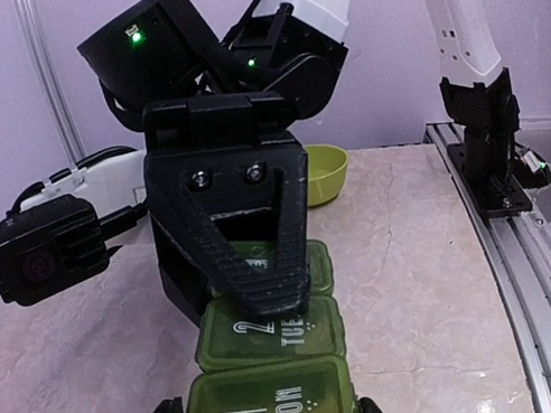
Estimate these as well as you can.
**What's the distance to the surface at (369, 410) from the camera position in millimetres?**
82

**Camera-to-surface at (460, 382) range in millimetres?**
252

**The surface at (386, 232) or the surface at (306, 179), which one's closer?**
surface at (306, 179)

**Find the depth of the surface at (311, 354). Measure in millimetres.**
96

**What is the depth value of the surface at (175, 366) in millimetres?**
320

